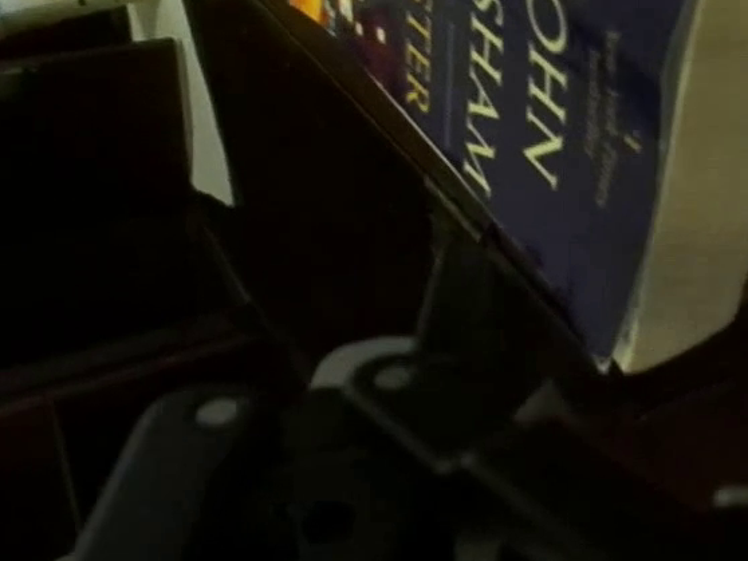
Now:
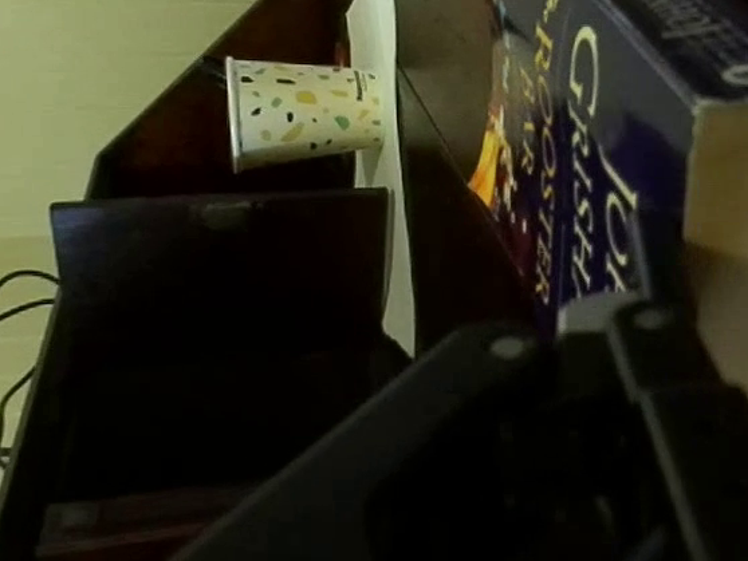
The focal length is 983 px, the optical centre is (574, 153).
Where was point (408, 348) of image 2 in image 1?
[225, 200]
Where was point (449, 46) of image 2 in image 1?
out of view
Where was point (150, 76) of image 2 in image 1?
out of view
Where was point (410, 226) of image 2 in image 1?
[207, 76]
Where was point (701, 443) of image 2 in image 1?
on the gripper
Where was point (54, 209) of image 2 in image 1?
out of view
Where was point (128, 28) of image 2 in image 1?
out of view
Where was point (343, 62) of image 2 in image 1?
out of view
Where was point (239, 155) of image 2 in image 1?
out of view
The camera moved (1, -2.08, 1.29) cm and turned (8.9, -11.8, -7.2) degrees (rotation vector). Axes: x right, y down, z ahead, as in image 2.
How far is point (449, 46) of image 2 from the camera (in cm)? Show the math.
Same point in image 1: out of view, so can't triangulate
Depth ≈ 53.0 cm
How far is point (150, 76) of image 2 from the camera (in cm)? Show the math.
Same point in image 1: out of view, so can't triangulate
Depth ≈ 148.5 cm
